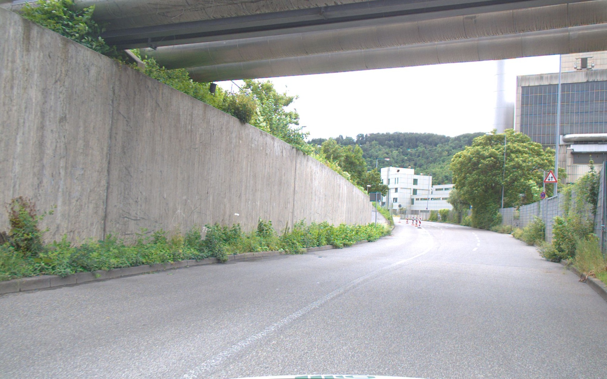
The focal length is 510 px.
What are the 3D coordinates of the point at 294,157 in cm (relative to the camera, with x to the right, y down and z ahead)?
(-53, -108, 1992)

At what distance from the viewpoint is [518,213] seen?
172 feet

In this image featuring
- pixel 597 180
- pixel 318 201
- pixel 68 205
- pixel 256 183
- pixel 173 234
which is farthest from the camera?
pixel 318 201

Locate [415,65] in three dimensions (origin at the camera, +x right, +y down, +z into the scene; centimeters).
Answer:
(270, -291, 1289)

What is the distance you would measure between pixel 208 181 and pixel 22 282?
23.6 ft

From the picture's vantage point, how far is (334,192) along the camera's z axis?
1032 inches

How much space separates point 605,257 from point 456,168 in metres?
56.3

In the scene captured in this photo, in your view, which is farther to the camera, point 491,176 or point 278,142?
point 491,176

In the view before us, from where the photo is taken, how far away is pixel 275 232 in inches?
705

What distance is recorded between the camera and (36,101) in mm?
9174

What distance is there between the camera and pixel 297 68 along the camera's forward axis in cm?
1424

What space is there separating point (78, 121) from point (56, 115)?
50 centimetres

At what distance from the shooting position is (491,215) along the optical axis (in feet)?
208

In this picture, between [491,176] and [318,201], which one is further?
[491,176]

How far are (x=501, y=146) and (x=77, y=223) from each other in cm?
6188

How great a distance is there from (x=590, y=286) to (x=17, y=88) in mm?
11446

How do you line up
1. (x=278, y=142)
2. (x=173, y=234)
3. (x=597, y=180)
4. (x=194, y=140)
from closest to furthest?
(x=173, y=234) < (x=194, y=140) < (x=597, y=180) < (x=278, y=142)

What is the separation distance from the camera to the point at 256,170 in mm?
16846

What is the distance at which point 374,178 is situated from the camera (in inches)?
2970

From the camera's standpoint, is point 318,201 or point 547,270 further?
point 318,201

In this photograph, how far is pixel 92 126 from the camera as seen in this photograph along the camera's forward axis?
1034 centimetres

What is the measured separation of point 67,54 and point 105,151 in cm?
196

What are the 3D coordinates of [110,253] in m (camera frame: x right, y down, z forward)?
(-3.66, 1.19, 9.43)
